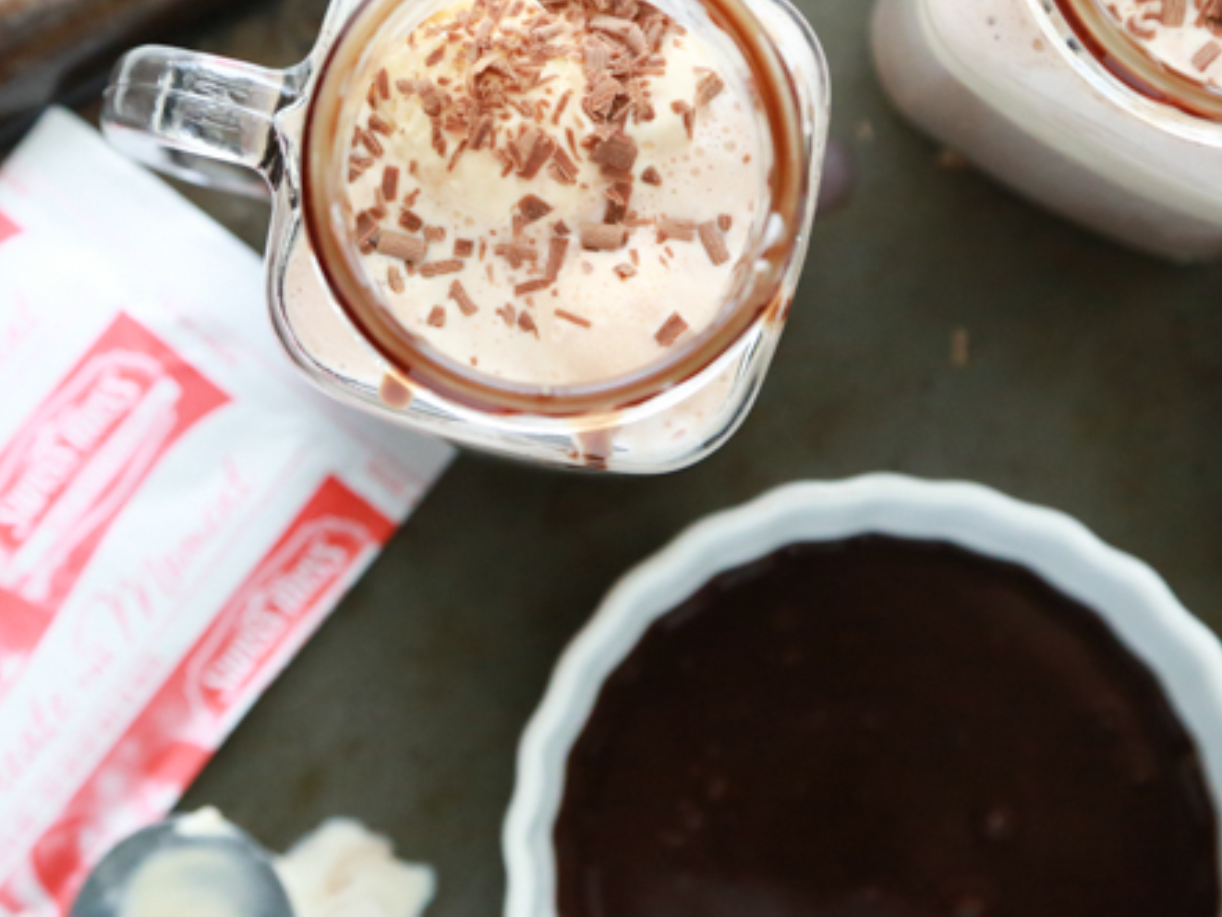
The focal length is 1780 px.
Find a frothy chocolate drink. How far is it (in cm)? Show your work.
Pixel: (552, 178)
Edges: (347, 195), (763, 162)
Size in pixels = √((763 − 347)² + (195 − 162)²) = 417 px
Physical size ≈ 6.3 cm
Depth = focal length × physical size ÷ size in pixels = 1780 × 6.3 ÷ 417 = 26.9 cm
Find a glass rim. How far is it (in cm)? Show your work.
Pixel: (757, 253)
Edges: (297, 153), (807, 187)
Size in pixels = √((807 − 297)² + (187 − 153)²) = 511 px
Physical size ≈ 7.4 cm
Depth = focal length × physical size ÷ size in pixels = 1780 × 7.4 ÷ 511 = 25.8 cm
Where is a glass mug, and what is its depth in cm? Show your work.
Pixel: (320, 211)
Edges: (114, 84), (796, 272)
Size in pixels = √((796 − 114)² + (272 − 84)²) = 707 px
Physical size ≈ 10.4 cm
Depth = focal length × physical size ÷ size in pixels = 1780 × 10.4 ÷ 707 = 26.2 cm
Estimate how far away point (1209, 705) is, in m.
0.338
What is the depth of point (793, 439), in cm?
36.2
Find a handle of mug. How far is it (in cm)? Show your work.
Pixel: (198, 117)
Edges: (103, 98), (275, 131)
Size in pixels = √((275 − 103)² + (131 − 98)²) = 175 px
Physical size ≈ 2.8 cm
Depth = focal length × physical size ÷ size in pixels = 1780 × 2.8 ÷ 175 = 28.5 cm
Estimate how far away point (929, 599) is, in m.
0.356
